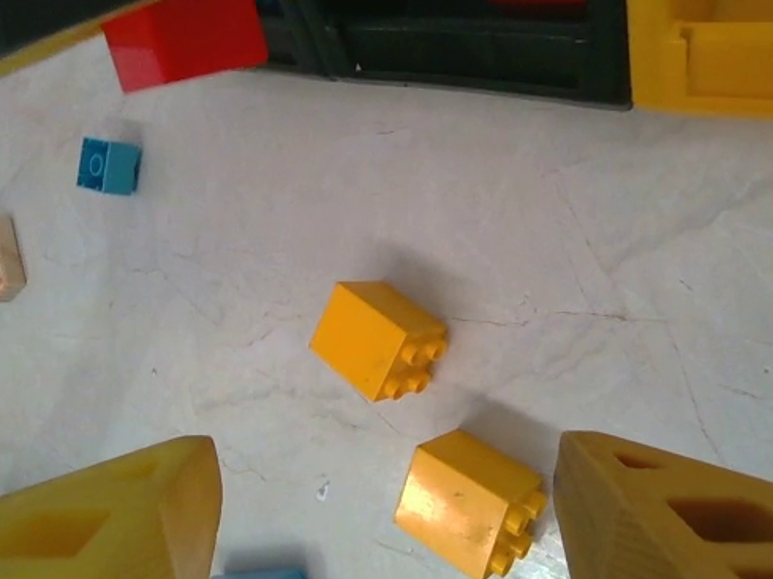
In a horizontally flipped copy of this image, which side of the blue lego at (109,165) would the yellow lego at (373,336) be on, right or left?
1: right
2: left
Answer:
2: left
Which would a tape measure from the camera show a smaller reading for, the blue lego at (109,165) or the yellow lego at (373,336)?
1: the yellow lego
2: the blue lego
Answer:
1: the yellow lego
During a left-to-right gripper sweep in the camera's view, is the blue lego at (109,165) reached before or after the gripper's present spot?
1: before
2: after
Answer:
1: before
